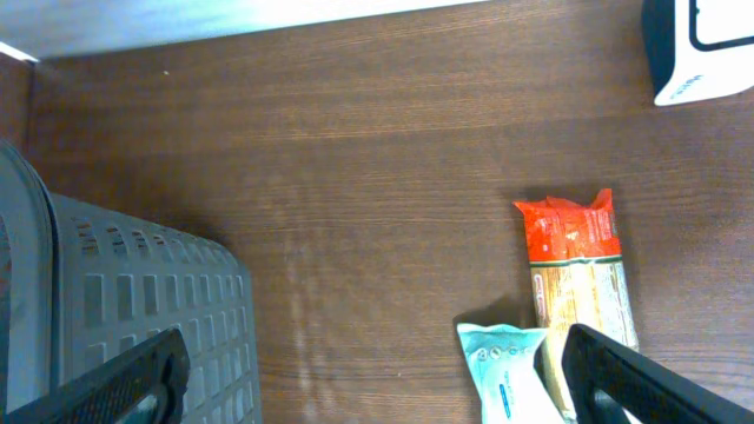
(1) How far forward along the tool axis does the packet at (498,346) sit relative to the gripper's fingertips (inches)?
Solution: 7.9
(2) Compute the lateral displacement of the packet at (498,346) from the center of the fingertips. Give it in inches. Count right as positive.
Solution: +4.6
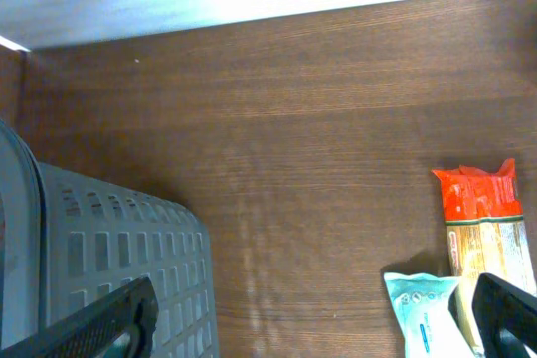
(3) How far forward along the tool axis does the packet at (480,200) sit relative to the gripper's fingertips (inches)?
Solution: 9.2
(4) Compute the lateral displacement of the packet at (480,200) from the center of the fingertips. Give it in inches. Use signs: + is right.
Solution: +7.0
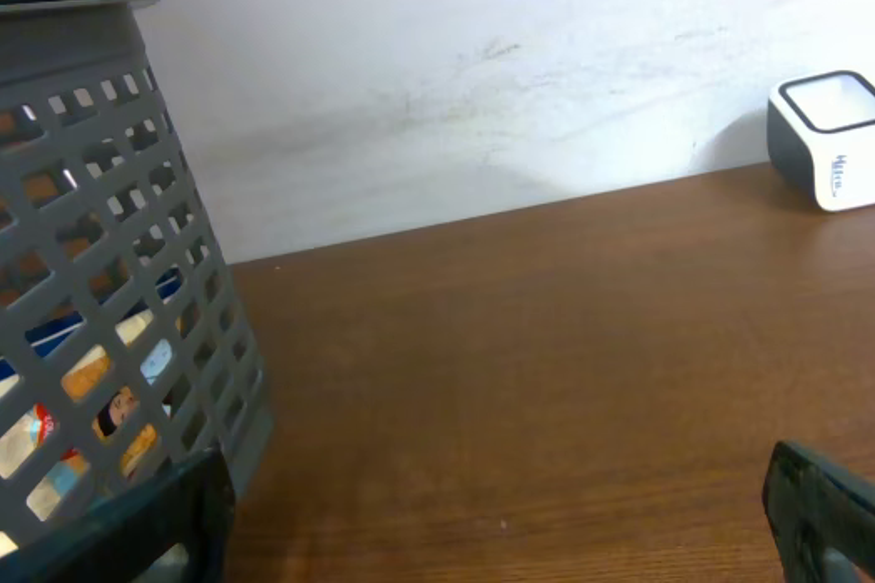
(5) How far forward along the tool axis does the grey basket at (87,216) sit relative to the gripper's fingertips (inches)?
Solution: 5.9
(6) Compute the lateral displacement of the grey basket from the center of the fingertips. Give it in inches. Count right as positive.
Solution: -7.1
